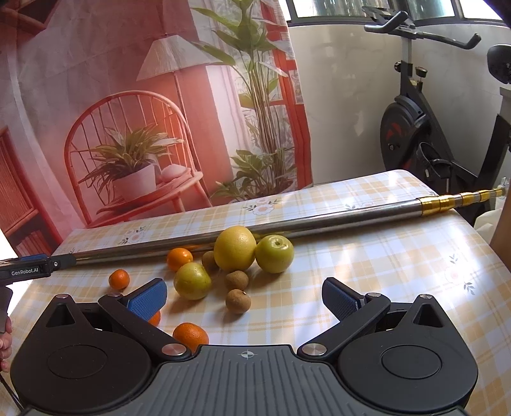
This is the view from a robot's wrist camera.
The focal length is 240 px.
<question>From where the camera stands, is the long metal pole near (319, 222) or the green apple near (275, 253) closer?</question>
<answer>That's the green apple.</answer>
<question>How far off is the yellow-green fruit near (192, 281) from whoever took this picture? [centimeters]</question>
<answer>The camera is 26.8 cm from the yellow-green fruit near (192, 281).</answer>
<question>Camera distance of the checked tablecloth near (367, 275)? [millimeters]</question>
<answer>Its depth is about 250 mm.</answer>
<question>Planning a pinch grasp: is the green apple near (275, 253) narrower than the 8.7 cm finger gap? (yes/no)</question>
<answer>Yes</answer>
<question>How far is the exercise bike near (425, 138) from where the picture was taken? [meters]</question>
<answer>About 0.726 m.</answer>
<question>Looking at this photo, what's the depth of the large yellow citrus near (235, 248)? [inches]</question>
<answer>I'd say 11.2 in.</answer>
